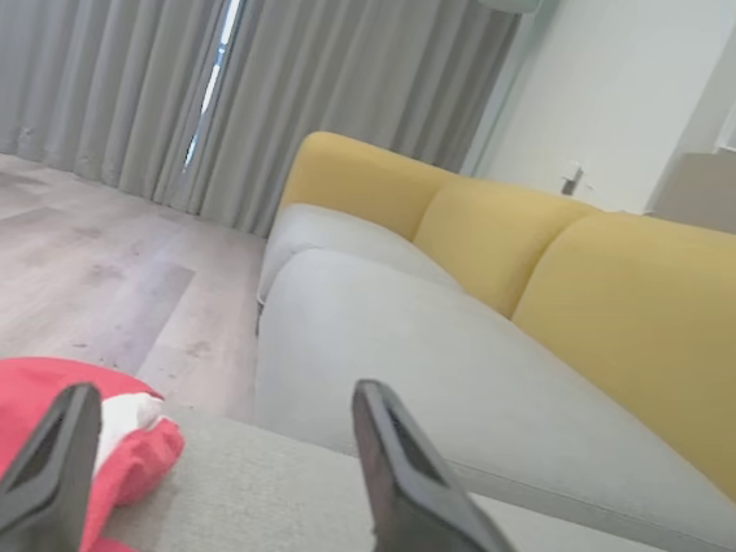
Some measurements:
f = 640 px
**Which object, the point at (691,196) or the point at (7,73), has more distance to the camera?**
the point at (7,73)

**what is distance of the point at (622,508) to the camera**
0.71 metres

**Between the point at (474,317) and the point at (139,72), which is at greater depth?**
the point at (139,72)

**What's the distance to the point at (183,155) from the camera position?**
3.60 metres

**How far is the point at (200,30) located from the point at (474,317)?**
2.82 metres

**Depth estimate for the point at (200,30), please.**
3.49 metres

